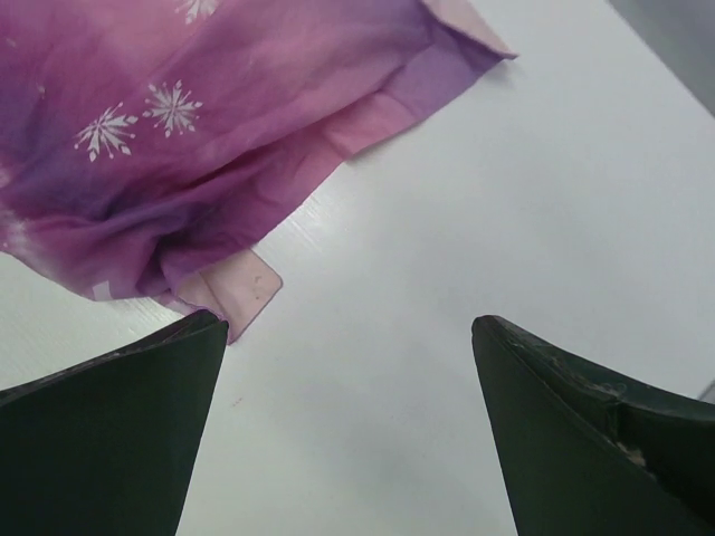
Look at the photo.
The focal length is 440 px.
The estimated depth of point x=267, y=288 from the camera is 376 mm.
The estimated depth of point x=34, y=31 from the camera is 273 mm.
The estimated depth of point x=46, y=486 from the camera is 64 mm.
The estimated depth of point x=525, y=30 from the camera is 396 mm.
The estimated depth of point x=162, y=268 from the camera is 330 mm.
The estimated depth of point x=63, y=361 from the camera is 365 mm.
